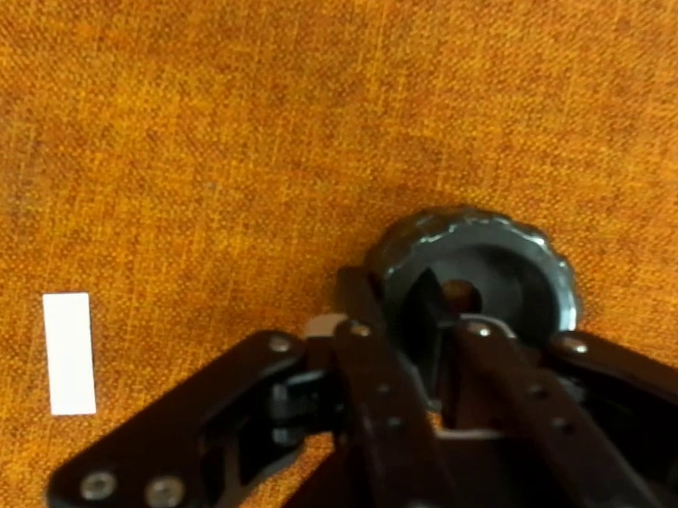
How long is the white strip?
38 mm
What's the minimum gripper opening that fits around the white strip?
13 mm
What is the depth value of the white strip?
176 mm
